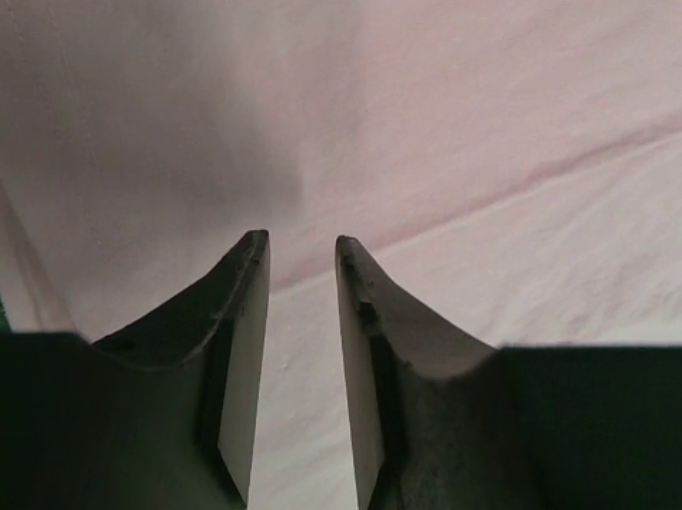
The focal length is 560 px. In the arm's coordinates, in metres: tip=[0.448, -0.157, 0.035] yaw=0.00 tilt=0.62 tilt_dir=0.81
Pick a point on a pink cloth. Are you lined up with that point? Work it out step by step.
Pink cloth: at (471, 55)
Where the gripper would land if it went straight down: (271, 212)
Error right in the image ≈ 0.066 m
Error up in the image ≈ 0.042 m
Image right, in the arm's axes = (cos(yaw), sin(yaw)) = (cos(0.00), sin(0.00)) = (1.000, 0.000)
Image up, in the arm's axes = (-sin(yaw), cos(yaw)) = (0.000, 1.000)
Move = error right × image right + error up × image up = 0.066 × (1.000, 0.000) + 0.042 × (0.000, 1.000) = (0.066, 0.042) m
Goal = tip + move = (0.448, -0.157) + (0.066, 0.042) = (0.514, -0.115) m
Length of the move = √(0.066² + 0.042²) = 0.078 m
Lined up (within 0.02 m)? 0.078 ≥ 0.02, so no
